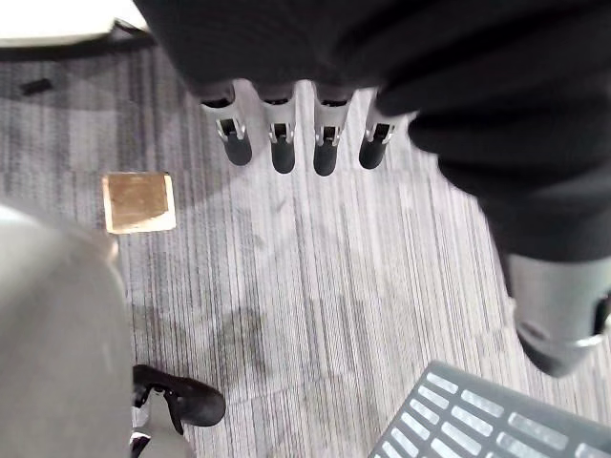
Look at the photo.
How far into the scene is the spot at [105, 394], counting from the camera?
(A) 10.3 inches (B) 5.3 inches
(B)
Give me the depth of the spot at [270, 186].
(A) 23.1 inches (B) 11.3 inches
(A)
How far does the spot at [113, 339] sit from the small brown block at [138, 200]?
(A) 16.7 inches (B) 28.7 inches
(A)
Of the spot at [99, 125] and the spot at [585, 251], which one is farther from the camera?
(A) the spot at [585, 251] (B) the spot at [99, 125]
(B)
Say whether the spot at [130, 391] sits closer to the lens than the small brown block at [138, 200] does.
(A) No (B) Yes
(B)
Check if the spot at [113, 339] is closer to camera than the spot at [525, 241].
(A) Yes (B) No
(B)
